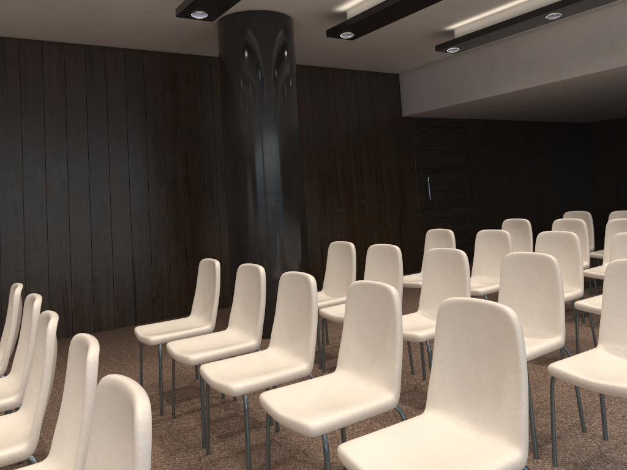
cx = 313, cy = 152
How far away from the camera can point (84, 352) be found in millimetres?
1775

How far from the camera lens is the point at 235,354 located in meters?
3.06

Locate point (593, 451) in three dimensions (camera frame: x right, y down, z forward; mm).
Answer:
(1334, 1431, 2561)

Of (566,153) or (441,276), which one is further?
(566,153)

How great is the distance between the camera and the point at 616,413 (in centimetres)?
296

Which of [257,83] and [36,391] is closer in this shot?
[36,391]

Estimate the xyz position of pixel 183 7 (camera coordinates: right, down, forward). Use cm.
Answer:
(-109, -121, 449)

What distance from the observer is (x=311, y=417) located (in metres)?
2.03

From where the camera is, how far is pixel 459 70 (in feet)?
24.9

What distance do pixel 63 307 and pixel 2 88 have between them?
2.35 metres

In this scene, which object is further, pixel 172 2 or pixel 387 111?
pixel 387 111

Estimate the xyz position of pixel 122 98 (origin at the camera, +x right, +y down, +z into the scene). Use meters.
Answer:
(-2.19, -0.62, 6.16)

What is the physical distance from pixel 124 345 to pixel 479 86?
5.37 m

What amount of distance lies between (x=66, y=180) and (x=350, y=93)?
411 cm

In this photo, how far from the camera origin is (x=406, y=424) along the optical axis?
6.29 feet

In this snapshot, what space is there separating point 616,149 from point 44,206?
34.9ft

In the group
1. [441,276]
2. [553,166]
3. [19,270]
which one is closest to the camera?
[441,276]

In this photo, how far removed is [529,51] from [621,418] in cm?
477

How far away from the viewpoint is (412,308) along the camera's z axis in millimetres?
5894

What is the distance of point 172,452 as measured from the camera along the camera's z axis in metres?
2.85

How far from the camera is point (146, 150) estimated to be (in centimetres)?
625

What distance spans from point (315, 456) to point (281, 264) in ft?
8.06

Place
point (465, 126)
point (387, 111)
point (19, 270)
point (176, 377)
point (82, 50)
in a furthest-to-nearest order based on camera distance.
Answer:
point (465, 126), point (387, 111), point (82, 50), point (19, 270), point (176, 377)
